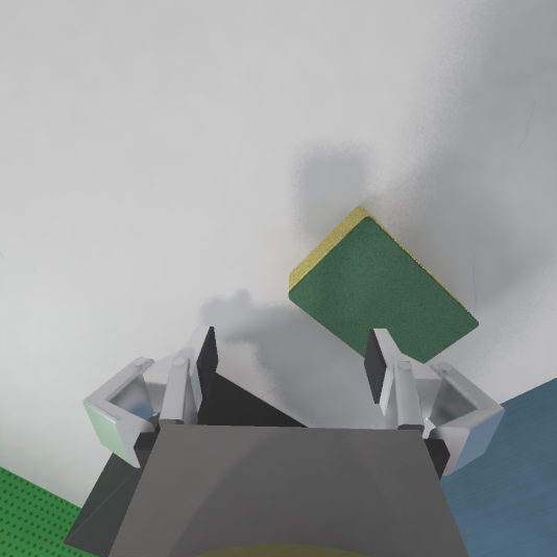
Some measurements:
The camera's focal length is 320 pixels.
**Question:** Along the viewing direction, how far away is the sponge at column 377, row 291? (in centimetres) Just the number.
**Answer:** 18.9

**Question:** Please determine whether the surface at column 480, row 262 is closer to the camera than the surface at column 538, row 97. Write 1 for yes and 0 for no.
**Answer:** 0

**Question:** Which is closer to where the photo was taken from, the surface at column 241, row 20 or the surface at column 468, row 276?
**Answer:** surface at column 241, row 20

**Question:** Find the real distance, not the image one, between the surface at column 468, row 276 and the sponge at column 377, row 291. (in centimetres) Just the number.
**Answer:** 7.7

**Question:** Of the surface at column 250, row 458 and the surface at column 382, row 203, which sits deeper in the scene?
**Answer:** surface at column 382, row 203

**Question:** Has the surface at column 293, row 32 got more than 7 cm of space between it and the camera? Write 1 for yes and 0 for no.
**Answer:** 1

